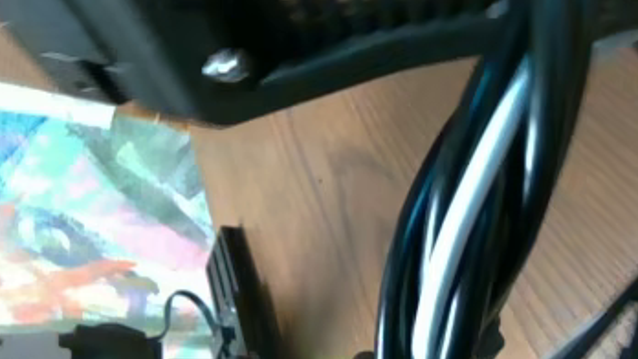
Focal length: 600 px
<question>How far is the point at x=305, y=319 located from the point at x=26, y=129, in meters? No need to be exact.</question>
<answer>About 0.63 m, straight-line.</answer>
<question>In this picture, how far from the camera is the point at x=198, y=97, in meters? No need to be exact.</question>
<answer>The camera is 0.11 m from the point at x=198, y=97.</answer>
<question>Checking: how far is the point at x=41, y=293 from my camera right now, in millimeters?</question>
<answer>Maybe 1090 mm.</answer>
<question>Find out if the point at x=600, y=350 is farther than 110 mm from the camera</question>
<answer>Yes.</answer>
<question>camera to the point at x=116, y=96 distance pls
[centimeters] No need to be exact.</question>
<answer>12 cm or so.</answer>
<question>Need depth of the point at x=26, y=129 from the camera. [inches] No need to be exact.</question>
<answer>The depth is 36 in.</answer>
